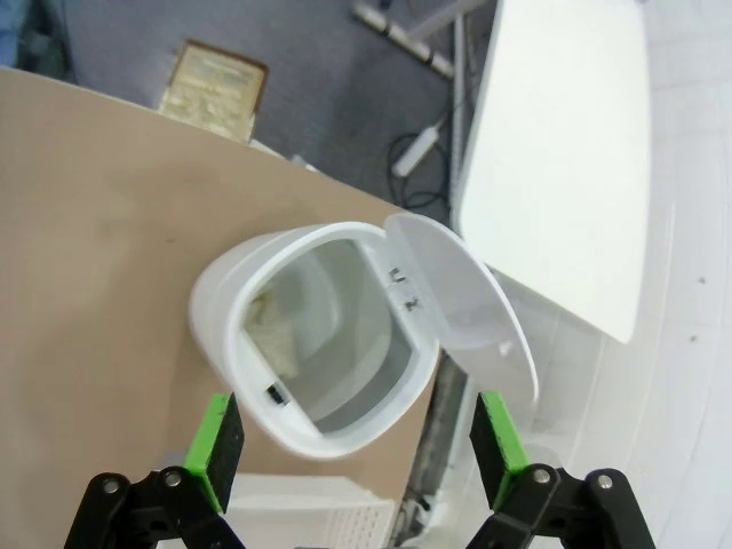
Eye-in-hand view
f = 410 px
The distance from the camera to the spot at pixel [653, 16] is 1176 millimetres.
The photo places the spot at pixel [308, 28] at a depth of 1267 millimetres.
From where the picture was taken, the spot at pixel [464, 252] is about 157 millimetres away.
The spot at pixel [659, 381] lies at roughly 1017 millimetres from the camera.
